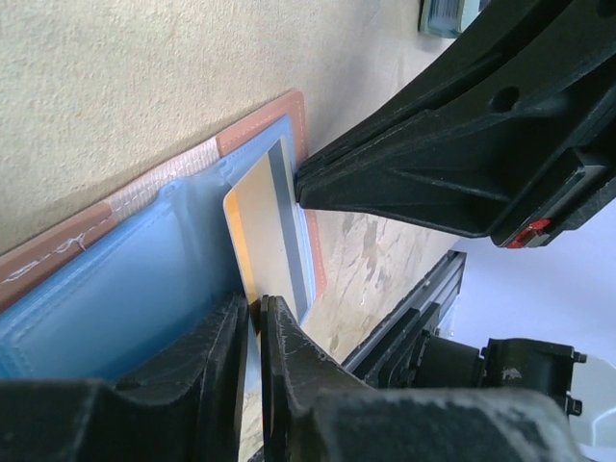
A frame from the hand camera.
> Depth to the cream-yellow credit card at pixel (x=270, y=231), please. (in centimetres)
Measured from the camera, the cream-yellow credit card at pixel (x=270, y=231) is 16.8 centimetres away.
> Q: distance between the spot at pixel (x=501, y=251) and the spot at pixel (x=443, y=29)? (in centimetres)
Measured point to point, the spot at pixel (x=501, y=251) and the spot at pixel (x=443, y=29) are 47.6 centimetres apart.
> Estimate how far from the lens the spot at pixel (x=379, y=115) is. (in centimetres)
The spot at pixel (x=379, y=115) is at a depth of 16.1 centimetres.
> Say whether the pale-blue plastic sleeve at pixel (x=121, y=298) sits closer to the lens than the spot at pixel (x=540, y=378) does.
Yes.
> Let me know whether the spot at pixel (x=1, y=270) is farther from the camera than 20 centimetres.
No.
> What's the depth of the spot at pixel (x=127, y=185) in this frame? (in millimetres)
The spot at pixel (x=127, y=185) appears at a camera distance of 107 millimetres.
